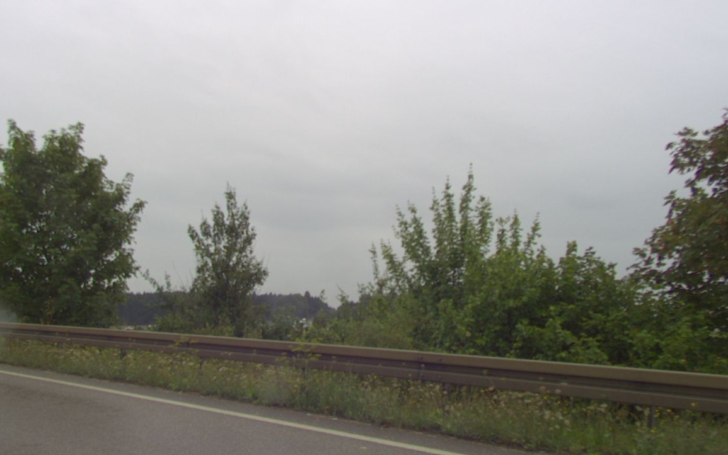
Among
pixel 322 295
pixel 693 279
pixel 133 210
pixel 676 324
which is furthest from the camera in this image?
pixel 133 210

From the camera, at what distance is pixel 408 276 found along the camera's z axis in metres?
13.1

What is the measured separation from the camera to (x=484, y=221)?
1228 cm

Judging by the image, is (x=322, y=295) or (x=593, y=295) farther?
(x=322, y=295)

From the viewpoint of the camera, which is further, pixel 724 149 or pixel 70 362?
pixel 70 362

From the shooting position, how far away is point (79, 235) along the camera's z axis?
1633 cm

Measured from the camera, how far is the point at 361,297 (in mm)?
15019

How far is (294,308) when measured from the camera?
1602 centimetres

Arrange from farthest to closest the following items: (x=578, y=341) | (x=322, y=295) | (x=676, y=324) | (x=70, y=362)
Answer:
(x=322, y=295) > (x=70, y=362) > (x=676, y=324) > (x=578, y=341)

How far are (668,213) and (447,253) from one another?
3.54m

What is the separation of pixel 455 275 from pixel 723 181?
4.44m

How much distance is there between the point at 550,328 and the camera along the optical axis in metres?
9.32

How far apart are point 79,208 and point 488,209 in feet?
39.3

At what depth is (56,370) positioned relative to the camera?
10178 mm

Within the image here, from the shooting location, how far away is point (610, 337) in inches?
339

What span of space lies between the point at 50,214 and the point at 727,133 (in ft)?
52.4

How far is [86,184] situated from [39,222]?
1.77 metres

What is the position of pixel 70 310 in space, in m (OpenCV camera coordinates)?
(-8.31, 2.25, 16.81)

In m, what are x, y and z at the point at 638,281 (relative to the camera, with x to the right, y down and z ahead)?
(3.76, 0.75, 9.32)

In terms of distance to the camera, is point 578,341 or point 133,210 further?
point 133,210

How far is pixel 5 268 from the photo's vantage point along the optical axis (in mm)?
16812

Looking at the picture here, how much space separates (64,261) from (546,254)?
504 inches

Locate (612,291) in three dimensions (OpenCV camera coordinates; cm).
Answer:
(335, 87, 909)
